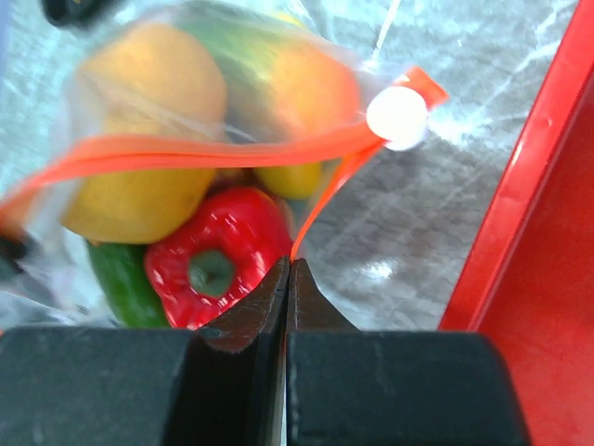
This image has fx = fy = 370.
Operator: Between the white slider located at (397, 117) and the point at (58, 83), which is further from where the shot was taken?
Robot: the point at (58, 83)
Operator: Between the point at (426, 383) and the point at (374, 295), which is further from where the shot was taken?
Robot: the point at (374, 295)
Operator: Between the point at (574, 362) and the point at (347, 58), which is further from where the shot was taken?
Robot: the point at (347, 58)
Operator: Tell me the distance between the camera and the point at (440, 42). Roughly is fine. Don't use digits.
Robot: two hundred thirty-three millimetres
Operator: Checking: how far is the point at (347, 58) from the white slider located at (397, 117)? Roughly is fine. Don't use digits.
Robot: one hundred forty-seven millimetres
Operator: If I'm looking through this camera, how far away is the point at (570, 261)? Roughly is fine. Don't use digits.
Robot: two hundred five millimetres
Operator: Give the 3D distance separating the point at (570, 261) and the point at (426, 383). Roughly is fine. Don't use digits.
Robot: two hundred twenty-five millimetres
